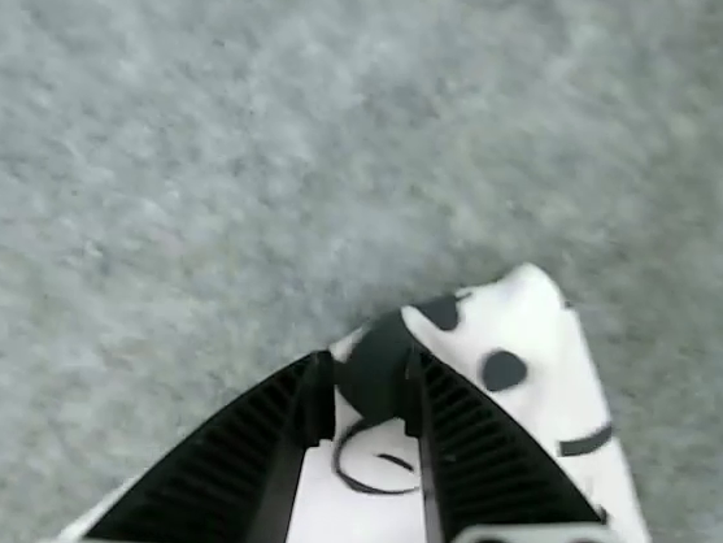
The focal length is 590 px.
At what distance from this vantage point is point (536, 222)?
14.6 cm

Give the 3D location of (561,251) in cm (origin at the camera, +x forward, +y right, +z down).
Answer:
(14.9, 5.0, -0.5)

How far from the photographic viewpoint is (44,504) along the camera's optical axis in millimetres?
165

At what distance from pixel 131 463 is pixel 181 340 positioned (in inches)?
1.62

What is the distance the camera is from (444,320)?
0.459 feet

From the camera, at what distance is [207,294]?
14.7 cm

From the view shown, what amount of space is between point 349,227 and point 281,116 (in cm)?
3.0

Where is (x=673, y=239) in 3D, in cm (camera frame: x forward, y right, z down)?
(15.0, 7.9, -0.8)

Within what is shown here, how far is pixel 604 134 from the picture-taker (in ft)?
0.458

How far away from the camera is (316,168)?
0.449ft

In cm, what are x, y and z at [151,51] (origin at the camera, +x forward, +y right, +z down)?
(12.5, -4.4, -4.6)

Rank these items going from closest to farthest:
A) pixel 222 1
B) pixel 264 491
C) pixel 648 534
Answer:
pixel 264 491 < pixel 222 1 < pixel 648 534

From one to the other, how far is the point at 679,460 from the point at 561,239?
0.080 m

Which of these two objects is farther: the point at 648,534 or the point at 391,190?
the point at 648,534

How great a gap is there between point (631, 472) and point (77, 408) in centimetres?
15.7

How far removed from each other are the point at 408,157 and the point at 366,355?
49mm

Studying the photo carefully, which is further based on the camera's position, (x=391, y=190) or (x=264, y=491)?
(x=391, y=190)

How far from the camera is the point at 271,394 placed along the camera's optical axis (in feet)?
0.380

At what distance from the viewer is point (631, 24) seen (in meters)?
0.130

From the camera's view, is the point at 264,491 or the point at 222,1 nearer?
the point at 264,491

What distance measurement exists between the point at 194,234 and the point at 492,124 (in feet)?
0.245

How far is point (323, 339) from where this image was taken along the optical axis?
153mm

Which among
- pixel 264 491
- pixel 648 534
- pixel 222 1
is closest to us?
pixel 264 491
